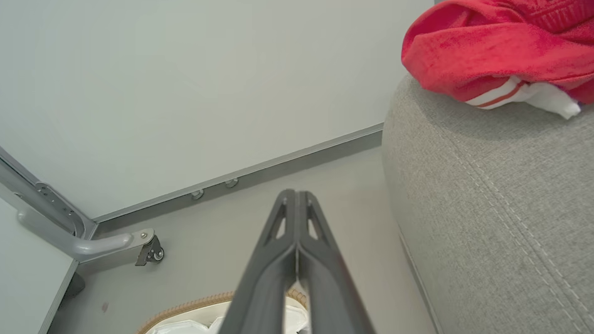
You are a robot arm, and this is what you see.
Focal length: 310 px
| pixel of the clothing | (537,44) |
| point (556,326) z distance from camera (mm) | 163 |
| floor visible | Yes. |
